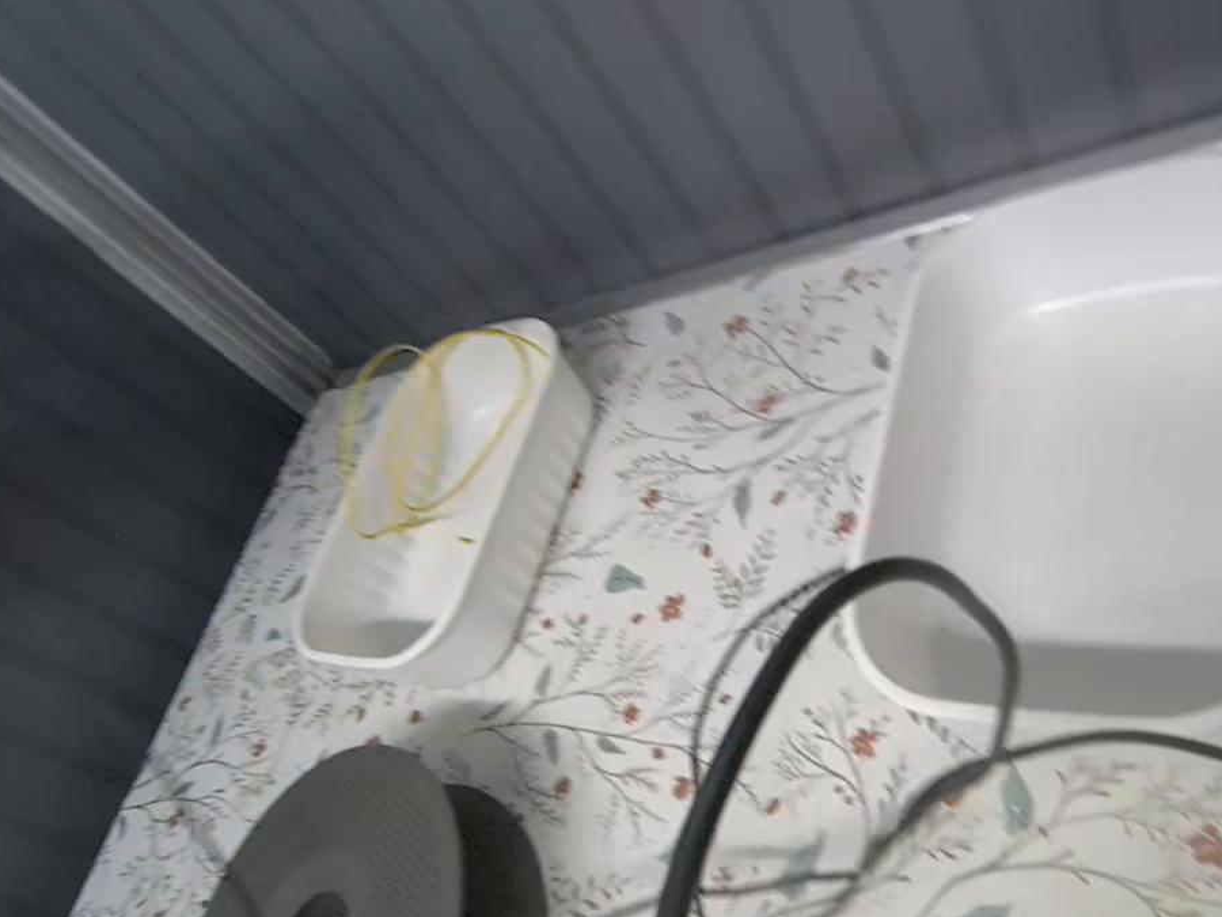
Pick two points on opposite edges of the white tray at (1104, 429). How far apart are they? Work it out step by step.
Real size ≈ 22.8 cm
Opposite edges: (1093, 178), (1093, 724)
Size in the image = 724 - 178 = 546 px
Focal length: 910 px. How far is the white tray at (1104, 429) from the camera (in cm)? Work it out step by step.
Depth = focal length × real size / size in the image = 910 × 22.8 / 546 = 38.0 cm
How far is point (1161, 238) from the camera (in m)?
0.41
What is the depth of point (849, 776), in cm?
41.1
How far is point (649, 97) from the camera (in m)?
0.58
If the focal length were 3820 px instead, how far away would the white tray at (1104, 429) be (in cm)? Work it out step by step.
Depth = focal length × real size / size in the image = 3820 × 22.8 / 546 = 159.5 cm
